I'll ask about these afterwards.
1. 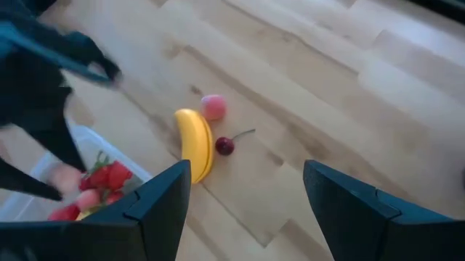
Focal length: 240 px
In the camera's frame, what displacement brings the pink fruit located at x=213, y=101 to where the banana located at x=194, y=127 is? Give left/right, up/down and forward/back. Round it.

left 2 centimeters, down 3 centimeters, back 1 centimeter

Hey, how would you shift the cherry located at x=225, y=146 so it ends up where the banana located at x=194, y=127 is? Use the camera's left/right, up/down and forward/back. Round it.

left 4 centimeters, up 2 centimeters, back 0 centimeters

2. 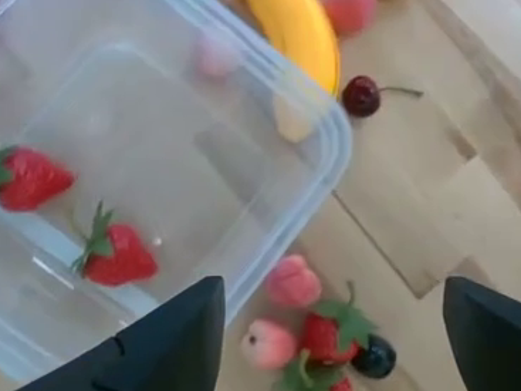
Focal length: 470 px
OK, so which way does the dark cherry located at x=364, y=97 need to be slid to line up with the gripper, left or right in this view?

left

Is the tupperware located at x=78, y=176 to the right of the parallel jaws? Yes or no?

no

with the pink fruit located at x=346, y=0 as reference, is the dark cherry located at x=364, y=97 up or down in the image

down

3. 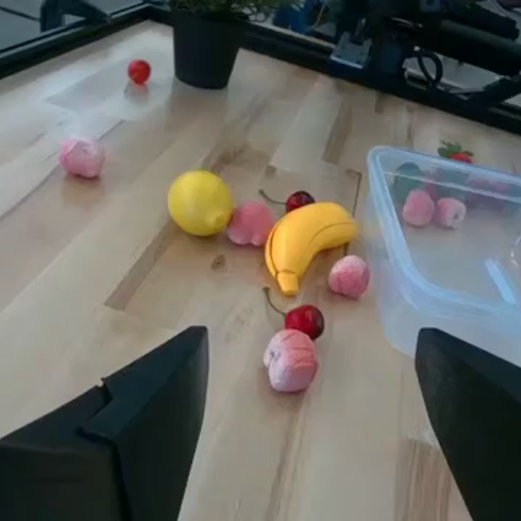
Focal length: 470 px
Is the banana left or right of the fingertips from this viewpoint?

right

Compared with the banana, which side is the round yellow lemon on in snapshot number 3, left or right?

left

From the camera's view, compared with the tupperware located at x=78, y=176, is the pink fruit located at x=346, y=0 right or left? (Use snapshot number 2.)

right

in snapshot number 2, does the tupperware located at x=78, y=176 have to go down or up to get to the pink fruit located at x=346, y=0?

up

